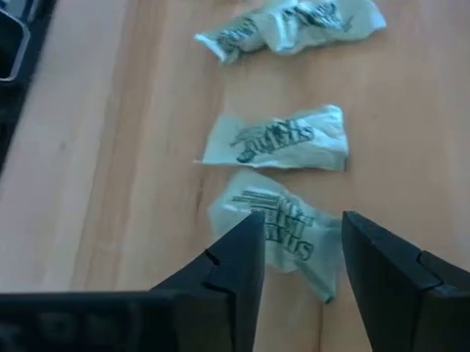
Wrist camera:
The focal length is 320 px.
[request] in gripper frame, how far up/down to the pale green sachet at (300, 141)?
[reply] Up by 2.5 centimeters.
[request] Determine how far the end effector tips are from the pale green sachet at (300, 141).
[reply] 3.3 centimeters.
